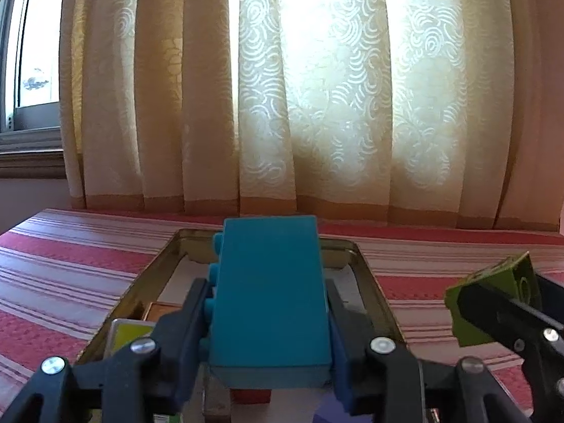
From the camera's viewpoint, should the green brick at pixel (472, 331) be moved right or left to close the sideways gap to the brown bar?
left
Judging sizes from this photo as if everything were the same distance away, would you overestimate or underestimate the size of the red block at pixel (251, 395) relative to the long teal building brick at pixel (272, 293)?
underestimate
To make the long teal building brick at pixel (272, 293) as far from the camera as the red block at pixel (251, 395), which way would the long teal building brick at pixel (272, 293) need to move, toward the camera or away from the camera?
away from the camera
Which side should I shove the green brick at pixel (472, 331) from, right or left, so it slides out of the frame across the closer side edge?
left
